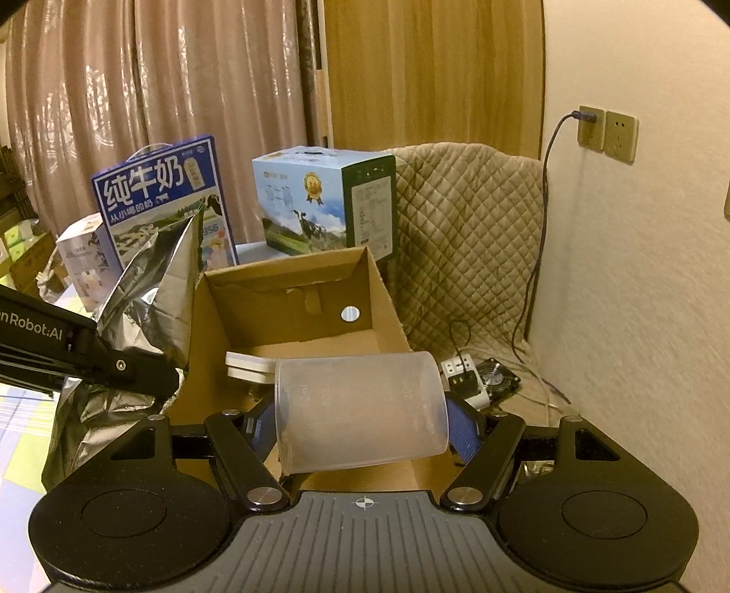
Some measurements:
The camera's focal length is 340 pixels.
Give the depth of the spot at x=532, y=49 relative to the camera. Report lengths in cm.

53.6 centimeters

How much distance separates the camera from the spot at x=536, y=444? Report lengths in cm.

8.1 centimeters

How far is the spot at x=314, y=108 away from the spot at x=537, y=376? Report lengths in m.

1.316 meters

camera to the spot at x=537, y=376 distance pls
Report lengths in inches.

31.3 inches

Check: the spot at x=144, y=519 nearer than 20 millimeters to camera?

no

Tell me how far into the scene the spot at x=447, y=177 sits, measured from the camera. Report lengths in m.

0.674 meters

